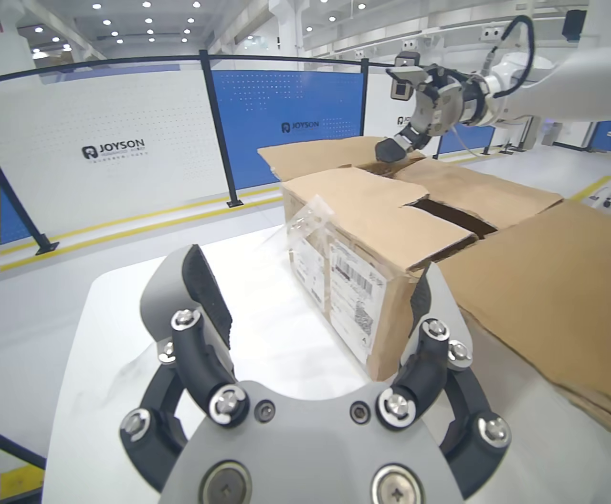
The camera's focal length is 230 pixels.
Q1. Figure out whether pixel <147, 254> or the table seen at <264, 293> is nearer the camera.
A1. The table seen at <264, 293> is the nearer one.

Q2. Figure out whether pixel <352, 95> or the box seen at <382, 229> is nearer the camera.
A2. The box seen at <382, 229> is the nearer one.

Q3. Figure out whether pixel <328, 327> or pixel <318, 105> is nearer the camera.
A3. Pixel <328, 327> is the nearer one.

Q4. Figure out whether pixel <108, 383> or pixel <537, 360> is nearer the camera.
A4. Pixel <537, 360> is the nearer one.

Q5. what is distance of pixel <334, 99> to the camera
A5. Depth: 2137 millimetres.

